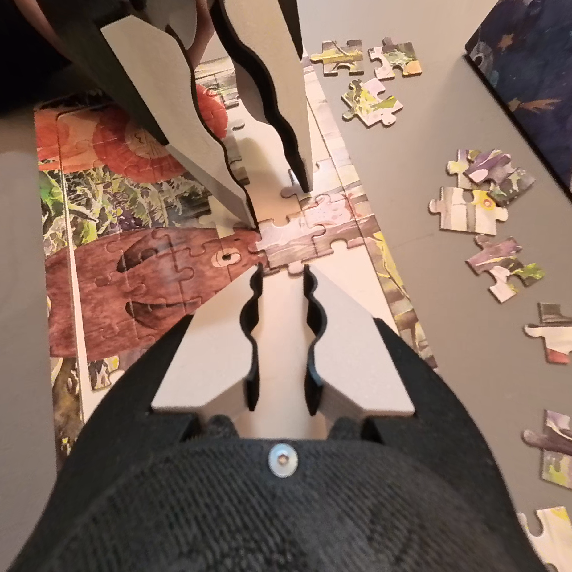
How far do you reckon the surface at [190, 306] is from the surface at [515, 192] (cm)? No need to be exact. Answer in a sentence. I get 22 centimeters.
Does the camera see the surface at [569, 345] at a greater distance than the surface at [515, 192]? no
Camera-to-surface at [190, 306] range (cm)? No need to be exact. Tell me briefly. Depth: 15 centimeters.
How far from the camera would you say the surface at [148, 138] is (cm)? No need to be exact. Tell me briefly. 18 centimeters from the camera.
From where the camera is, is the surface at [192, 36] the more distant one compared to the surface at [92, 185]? no
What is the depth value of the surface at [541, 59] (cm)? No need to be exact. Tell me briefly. 16 centimeters from the camera.
